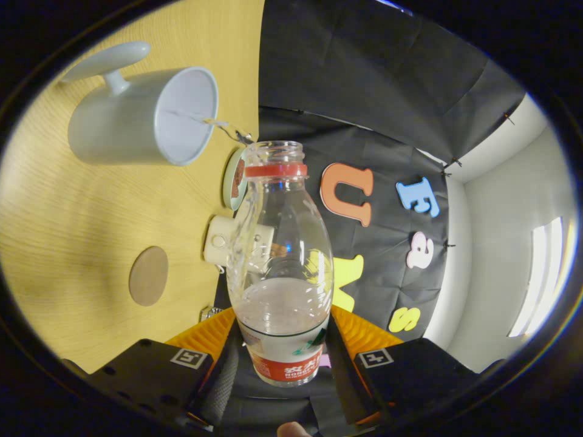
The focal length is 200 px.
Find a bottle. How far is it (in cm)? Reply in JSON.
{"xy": [279, 260], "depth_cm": 8.9}
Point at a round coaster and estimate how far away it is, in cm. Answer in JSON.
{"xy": [152, 263], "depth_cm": 25.9}
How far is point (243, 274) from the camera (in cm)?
9.2
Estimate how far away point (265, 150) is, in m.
0.089
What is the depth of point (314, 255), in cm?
9.2
